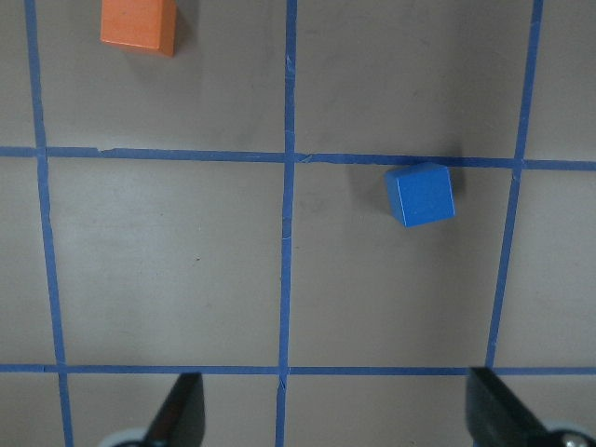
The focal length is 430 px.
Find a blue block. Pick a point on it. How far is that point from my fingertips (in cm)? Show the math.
Where the fingertips would meet: at (331, 379), depth ≈ 16.0 cm
Blue block: at (421, 196), depth ≈ 39.9 cm
Forward = object depth − fingertip depth = 39.9 − 16.0 = 23.9 cm
Right of the fingertips ≈ 10.0 cm
Down from the fingertips ≈ -8.3 cm
Distance = √(forward² + right² + down²) = √(23.9² + 10.0² + (-8.3)²) = 27.2 cm
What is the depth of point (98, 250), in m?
0.450
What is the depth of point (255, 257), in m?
0.458
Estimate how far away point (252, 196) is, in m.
0.444
